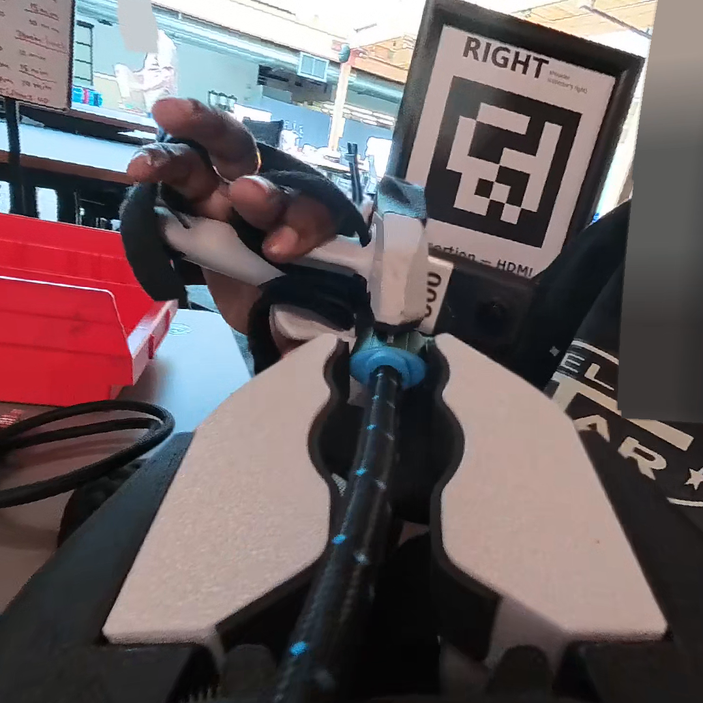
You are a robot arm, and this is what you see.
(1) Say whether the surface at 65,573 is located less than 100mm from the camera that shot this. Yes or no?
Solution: yes
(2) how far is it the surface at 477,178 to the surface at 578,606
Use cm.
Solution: about 59.0cm
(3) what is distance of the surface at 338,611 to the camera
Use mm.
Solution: about 62mm
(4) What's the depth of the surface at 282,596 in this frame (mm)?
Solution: about 66mm
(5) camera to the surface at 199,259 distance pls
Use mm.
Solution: about 230mm
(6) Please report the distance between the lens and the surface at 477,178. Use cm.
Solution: about 59.4cm
